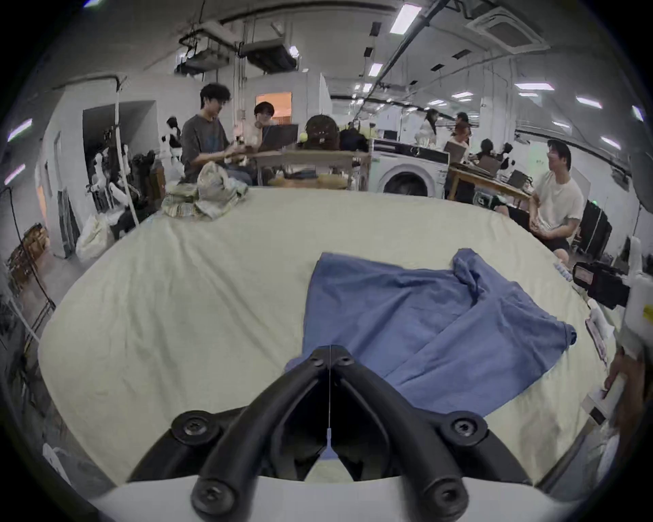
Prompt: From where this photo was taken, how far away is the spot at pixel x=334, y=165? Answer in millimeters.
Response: ~1328 mm.

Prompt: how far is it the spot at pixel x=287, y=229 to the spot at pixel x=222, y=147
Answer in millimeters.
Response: ~1379 mm.

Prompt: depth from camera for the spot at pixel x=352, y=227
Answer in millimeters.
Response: ~539 mm.

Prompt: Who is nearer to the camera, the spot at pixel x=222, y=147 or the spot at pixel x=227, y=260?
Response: The spot at pixel x=227, y=260.

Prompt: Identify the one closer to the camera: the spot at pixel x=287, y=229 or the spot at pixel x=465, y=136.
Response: The spot at pixel x=287, y=229.

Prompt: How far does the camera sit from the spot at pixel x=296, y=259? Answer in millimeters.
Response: ~398 mm.

